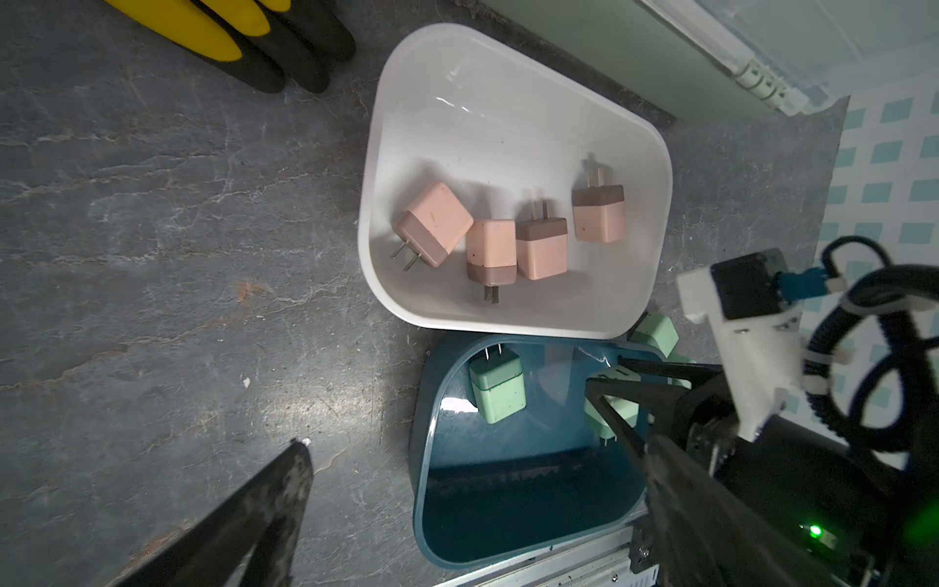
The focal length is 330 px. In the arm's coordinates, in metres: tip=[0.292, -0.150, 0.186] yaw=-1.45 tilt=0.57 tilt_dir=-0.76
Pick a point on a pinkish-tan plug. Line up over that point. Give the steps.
Pinkish-tan plug: at (490, 237)
Where the gripper would land: (371, 331)
Offset right in the image ~ 0.082 m
Offset up in the image ~ 0.066 m
Image right, in the arm's axes = (cos(yaw), sin(yaw)) = (cos(-1.45), sin(-1.45)) = (0.121, -0.993)
Image up, in the arm's axes = (-sin(yaw), cos(yaw)) = (0.993, 0.121)
Move = offset right * image right + offset up * image up = 0.082 * (0.121, -0.993) + 0.066 * (0.993, 0.121) = (0.075, -0.073) m
New position = tip + move = (0.292, -0.150) + (0.075, -0.073) = (0.367, -0.223) m
Distance to move = sqrt(0.075**2 + (-0.073)**2) = 0.105 m
Lined up before the move (within 0.02 m)? 0.105 >= 0.02, so no
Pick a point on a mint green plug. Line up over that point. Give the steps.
Mint green plug: at (497, 380)
Where the gripper would land: (371, 331)
Offset right in the image ~ 0.095 m
Offset up in the image ~ -0.043 m
Image right, in the arm's axes = (cos(yaw), sin(yaw)) = (cos(-1.45), sin(-1.45)) = (0.121, -0.993)
Image up, in the arm's axes = (-sin(yaw), cos(yaw)) = (0.993, 0.121)
Move = offset right * image right + offset up * image up = 0.095 * (0.121, -0.993) + (-0.043) * (0.993, 0.121) = (-0.031, -0.100) m
New position = tip + move = (0.292, -0.150) + (-0.031, -0.100) = (0.261, -0.250) m
Distance to move = sqrt((-0.031)**2 + (-0.100)**2) = 0.105 m
Lined up before the move (within 0.02 m)? 0.105 >= 0.02, so no
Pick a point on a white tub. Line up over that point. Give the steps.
White tub: at (480, 121)
Where the gripper would land: (371, 331)
Offset right in the image ~ 0.088 m
Offset up in the image ~ 0.153 m
Image right, in the arm's axes = (cos(yaw), sin(yaw)) = (cos(-1.45), sin(-1.45)) = (0.121, -0.993)
Image up, in the arm's axes = (-sin(yaw), cos(yaw)) = (0.993, 0.121)
Move = offset right * image right + offset up * image up = 0.088 * (0.121, -0.993) + 0.153 * (0.993, 0.121) = (0.163, -0.069) m
New position = tip + move = (0.292, -0.150) + (0.163, -0.069) = (0.455, -0.219) m
Distance to move = sqrt(0.163**2 + (-0.069)**2) = 0.177 m
Lined up before the move (within 0.02 m)? 0.177 >= 0.02, so no
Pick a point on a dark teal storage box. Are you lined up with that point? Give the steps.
Dark teal storage box: at (520, 484)
Where the gripper would land: (371, 331)
Offset right in the image ~ 0.132 m
Offset up in the image ~ -0.153 m
Image right, in the arm's axes = (cos(yaw), sin(yaw)) = (cos(-1.45), sin(-1.45)) = (0.121, -0.993)
Image up, in the arm's axes = (-sin(yaw), cos(yaw)) = (0.993, 0.121)
Move = offset right * image right + offset up * image up = 0.132 * (0.121, -0.993) + (-0.153) * (0.993, 0.121) = (-0.136, -0.150) m
New position = tip + move = (0.292, -0.150) + (-0.136, -0.150) = (0.156, -0.300) m
Distance to move = sqrt((-0.136)**2 + (-0.150)**2) = 0.202 m
Lined up (within 0.02 m)? 0.202 >= 0.02, so no
